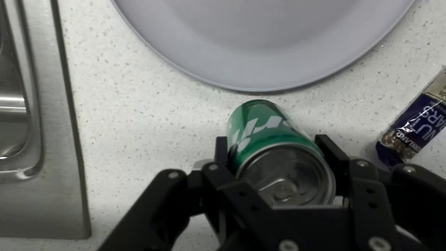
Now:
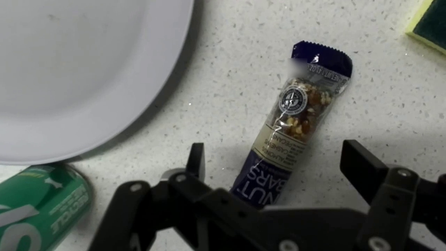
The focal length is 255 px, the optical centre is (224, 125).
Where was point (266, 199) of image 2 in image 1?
[429, 135]
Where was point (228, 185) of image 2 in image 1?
[387, 122]
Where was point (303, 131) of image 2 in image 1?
out of view
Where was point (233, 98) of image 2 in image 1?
[420, 47]
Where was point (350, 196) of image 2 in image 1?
out of view
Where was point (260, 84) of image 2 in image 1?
out of view
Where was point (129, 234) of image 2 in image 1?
on the gripper
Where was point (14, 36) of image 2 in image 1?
out of view
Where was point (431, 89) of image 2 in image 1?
out of view
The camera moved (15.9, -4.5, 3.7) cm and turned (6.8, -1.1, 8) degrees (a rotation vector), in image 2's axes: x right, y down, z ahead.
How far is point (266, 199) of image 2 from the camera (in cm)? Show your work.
Match in image 1: (429, 135)
Lens distortion: small
With the camera's turn undone = (429, 135) rotated by (-6.8, 1.1, -8) degrees = (440, 136)
Parallax in x = 440 - 266 = 174 px
Pixels from centre = 440 - 224 = 216 px
Depth = (focal length * move right - pixels from centre * move ahead) / parallax = (255 * 15.9 - 216 * 3.7) / 174 = (4054.5 - 799.2) / 174 = 3255.3 / 174 = 18.7 cm
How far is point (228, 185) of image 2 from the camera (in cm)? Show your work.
Match in image 1: (387, 122)
Lens distortion: small
With the camera's turn undone = (387, 122) rotated by (-6.8, 1.1, -8) degrees = (394, 129)
Parallax in x = 394 - 228 = 166 px
Pixels from centre = 394 - 224 = 170 px
Depth = (focal length * move right - pixels from centre * move ahead) / parallax = (255 * 15.9 - 170 * 3.7) / 166 = (4054.5 - 629) / 166 = 3425.5 / 166 = 20.6 cm
